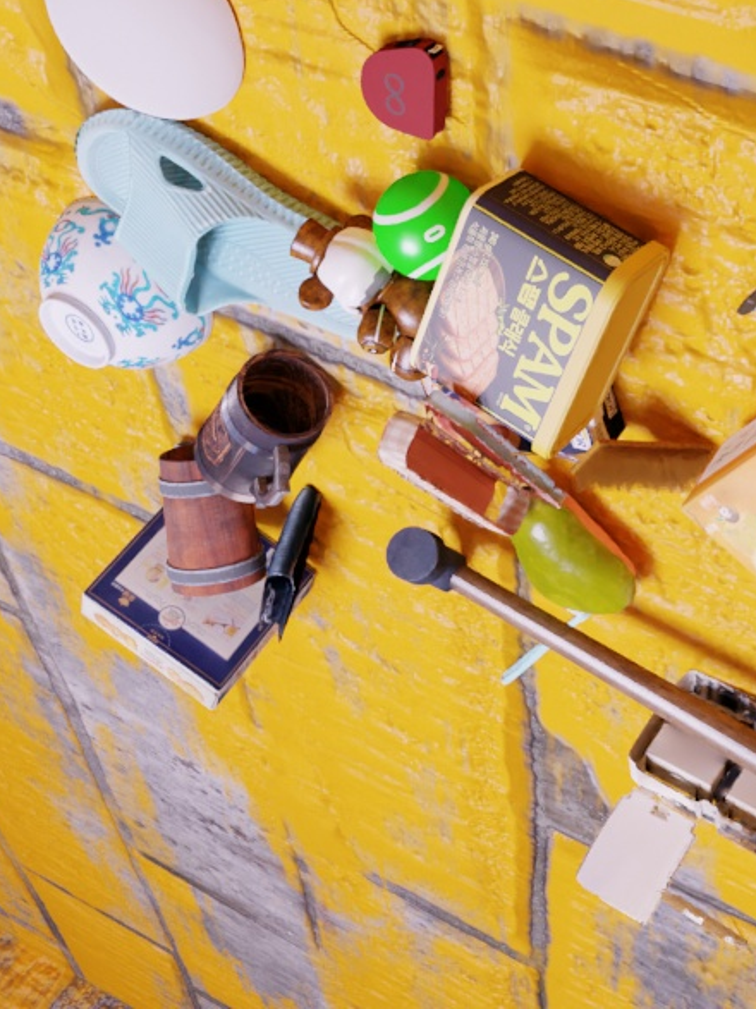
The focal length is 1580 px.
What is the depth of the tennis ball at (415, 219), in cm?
94.7
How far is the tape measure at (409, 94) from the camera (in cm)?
91.0
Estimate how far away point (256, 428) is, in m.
1.137
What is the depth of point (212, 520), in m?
1.270
